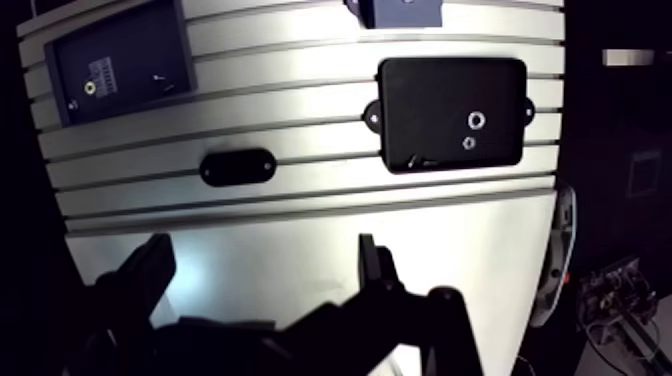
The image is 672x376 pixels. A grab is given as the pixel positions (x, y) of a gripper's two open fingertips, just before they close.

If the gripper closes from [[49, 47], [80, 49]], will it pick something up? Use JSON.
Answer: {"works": false, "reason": "off_balance"}

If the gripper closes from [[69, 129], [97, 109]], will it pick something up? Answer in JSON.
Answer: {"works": false, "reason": "slips"}

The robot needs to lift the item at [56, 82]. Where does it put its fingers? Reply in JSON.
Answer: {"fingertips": [[48, 80], [78, 83]]}

